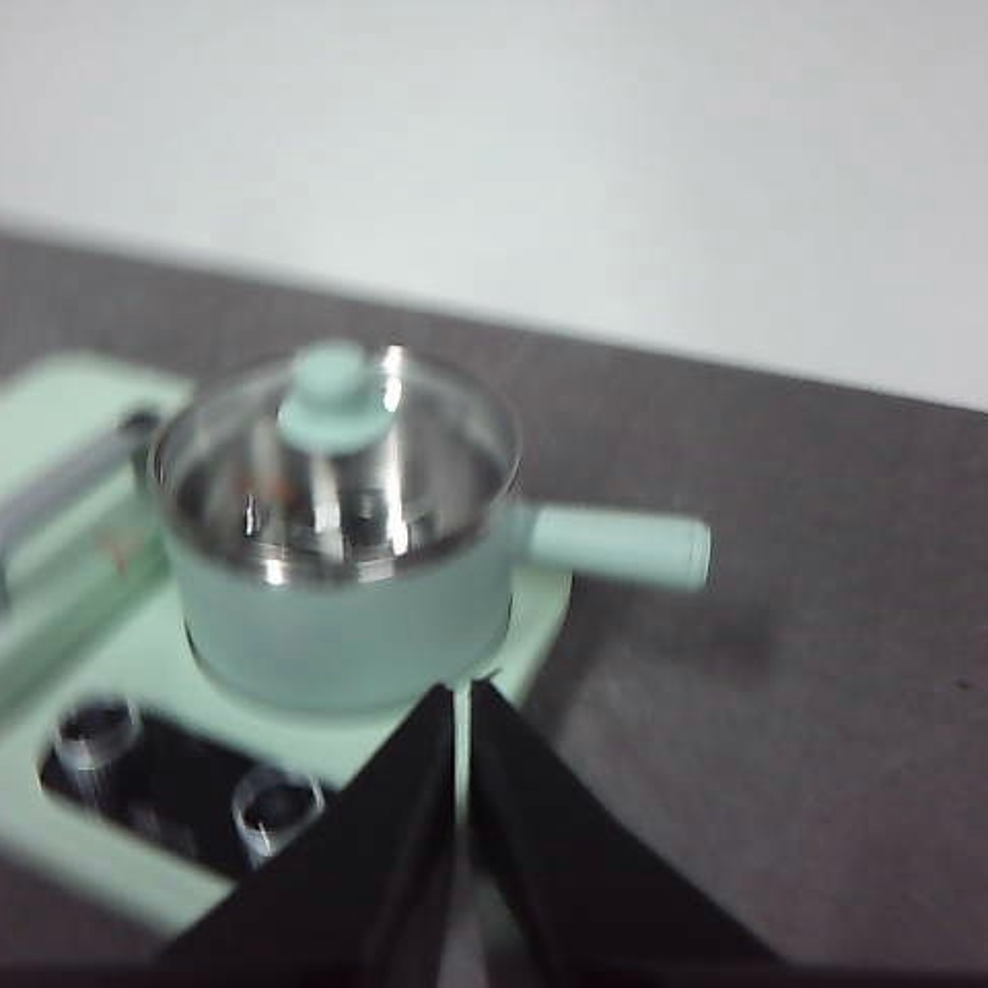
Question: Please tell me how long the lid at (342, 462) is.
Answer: Around 15.1 cm

